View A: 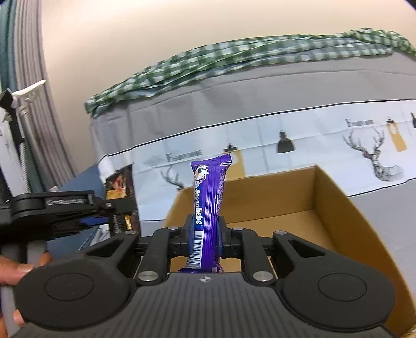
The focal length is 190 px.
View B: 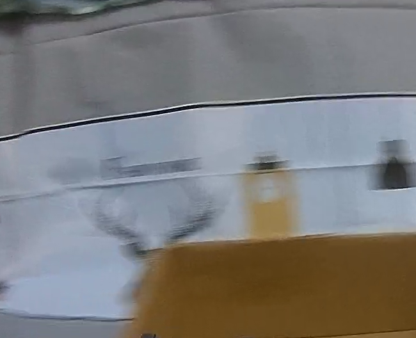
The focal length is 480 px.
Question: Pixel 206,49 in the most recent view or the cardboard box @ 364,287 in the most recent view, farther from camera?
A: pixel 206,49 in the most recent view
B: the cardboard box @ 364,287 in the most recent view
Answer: A

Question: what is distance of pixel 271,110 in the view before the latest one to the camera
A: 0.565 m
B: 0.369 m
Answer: A

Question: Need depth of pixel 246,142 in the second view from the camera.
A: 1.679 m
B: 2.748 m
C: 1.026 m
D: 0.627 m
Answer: D

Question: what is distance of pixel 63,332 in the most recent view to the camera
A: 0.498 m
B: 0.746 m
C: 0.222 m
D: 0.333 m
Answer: A

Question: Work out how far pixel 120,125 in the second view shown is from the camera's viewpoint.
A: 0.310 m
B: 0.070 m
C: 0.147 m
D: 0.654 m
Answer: D

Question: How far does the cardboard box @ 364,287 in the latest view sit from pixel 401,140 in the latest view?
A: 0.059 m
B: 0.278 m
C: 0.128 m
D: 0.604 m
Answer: B

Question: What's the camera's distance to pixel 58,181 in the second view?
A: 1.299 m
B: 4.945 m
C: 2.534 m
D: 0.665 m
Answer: D

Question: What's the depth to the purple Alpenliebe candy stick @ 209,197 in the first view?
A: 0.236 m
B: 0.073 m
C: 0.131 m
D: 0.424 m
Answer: C

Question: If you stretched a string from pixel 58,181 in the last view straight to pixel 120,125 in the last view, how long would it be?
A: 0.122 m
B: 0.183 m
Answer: A

